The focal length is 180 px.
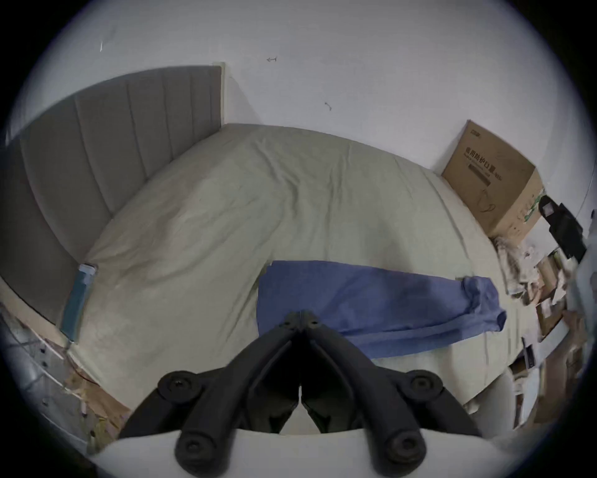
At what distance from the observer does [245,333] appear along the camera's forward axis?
0.680 feet

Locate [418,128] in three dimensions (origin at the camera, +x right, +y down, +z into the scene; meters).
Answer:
(0.726, -0.680, 0.773)

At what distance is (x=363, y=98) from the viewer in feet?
2.334

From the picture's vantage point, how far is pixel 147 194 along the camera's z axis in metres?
0.352

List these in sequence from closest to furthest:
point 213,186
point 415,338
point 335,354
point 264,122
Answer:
point 335,354 → point 415,338 → point 213,186 → point 264,122

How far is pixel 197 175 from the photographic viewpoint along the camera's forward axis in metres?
0.427

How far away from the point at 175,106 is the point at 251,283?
0.649 m

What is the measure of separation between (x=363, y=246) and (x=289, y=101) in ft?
2.896

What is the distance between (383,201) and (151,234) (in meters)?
0.593

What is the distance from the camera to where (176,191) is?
37.0 cm

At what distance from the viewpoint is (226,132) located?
715 mm

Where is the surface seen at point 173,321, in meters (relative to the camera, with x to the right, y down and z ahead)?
(-0.175, 0.114, 0.191)

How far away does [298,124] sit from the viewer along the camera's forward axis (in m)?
0.861

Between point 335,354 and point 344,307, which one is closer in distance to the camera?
point 335,354

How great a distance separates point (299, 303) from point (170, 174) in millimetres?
513

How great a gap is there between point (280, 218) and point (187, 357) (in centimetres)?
29.4

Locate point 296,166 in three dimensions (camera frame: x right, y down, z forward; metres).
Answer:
(-0.006, -0.228, 0.521)

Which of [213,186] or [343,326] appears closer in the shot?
[343,326]

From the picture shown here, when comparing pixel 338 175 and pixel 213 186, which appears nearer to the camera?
pixel 213 186

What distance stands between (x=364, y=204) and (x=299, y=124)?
2.336 ft

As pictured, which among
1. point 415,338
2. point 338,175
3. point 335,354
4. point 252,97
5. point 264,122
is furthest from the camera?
point 264,122

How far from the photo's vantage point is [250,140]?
2.111ft

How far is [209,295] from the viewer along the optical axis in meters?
0.230
